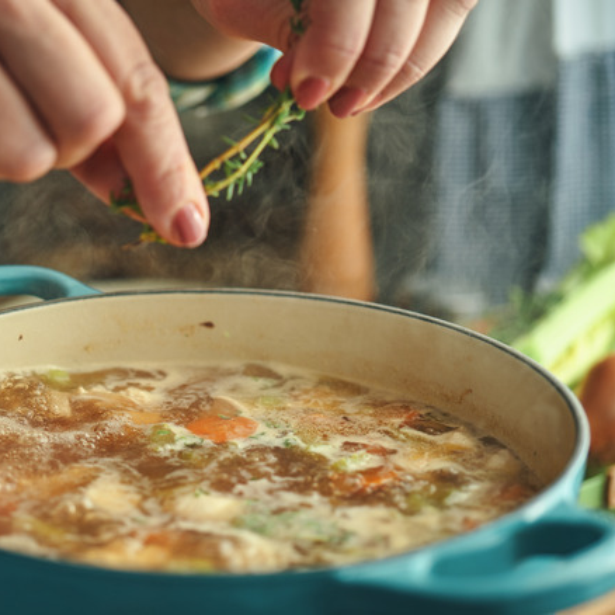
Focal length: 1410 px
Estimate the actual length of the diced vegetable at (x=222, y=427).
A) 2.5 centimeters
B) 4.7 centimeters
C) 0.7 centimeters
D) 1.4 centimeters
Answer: A) 2.5 centimeters
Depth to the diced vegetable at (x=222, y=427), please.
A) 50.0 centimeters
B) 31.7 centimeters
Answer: A) 50.0 centimeters
